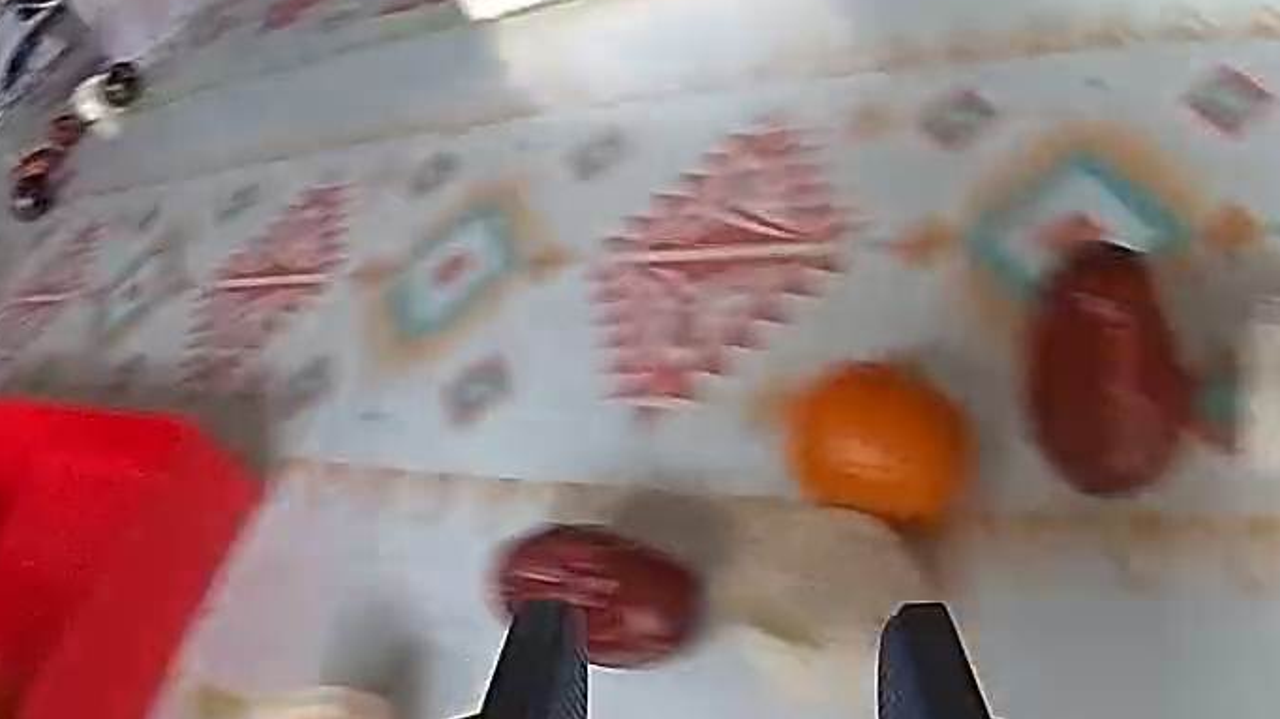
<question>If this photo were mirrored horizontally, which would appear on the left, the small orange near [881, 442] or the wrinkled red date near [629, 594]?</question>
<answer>the small orange</answer>
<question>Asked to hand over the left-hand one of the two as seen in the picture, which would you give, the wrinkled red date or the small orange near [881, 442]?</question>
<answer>the wrinkled red date</answer>
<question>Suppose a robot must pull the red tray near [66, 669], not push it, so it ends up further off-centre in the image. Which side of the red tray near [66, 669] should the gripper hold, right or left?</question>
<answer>left</answer>
